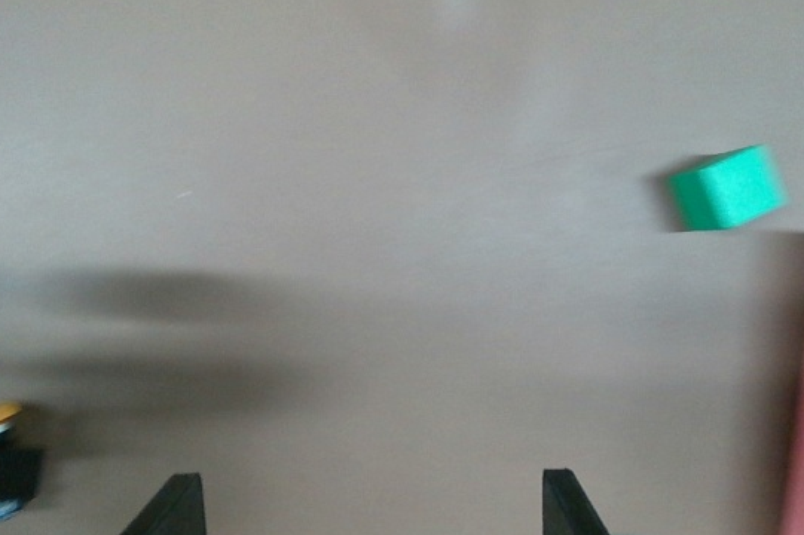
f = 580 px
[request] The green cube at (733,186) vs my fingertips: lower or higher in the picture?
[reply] Higher.
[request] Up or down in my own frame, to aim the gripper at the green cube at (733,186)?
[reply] Up.
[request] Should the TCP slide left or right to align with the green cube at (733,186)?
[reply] Right.
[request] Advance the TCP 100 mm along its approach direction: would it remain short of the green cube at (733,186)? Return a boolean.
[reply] True
